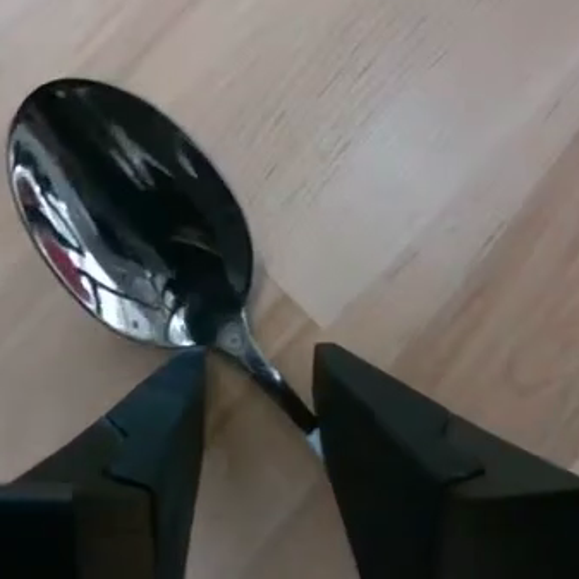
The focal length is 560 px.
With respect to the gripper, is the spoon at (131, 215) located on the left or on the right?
Left, judging by the image.
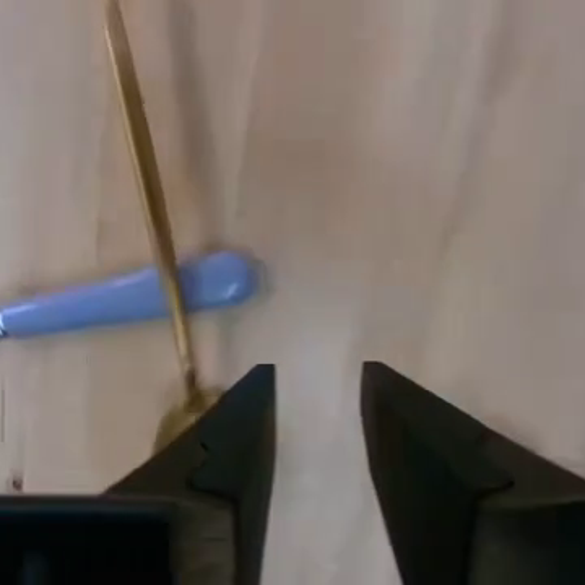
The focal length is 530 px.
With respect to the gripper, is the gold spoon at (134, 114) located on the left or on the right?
Left, judging by the image.
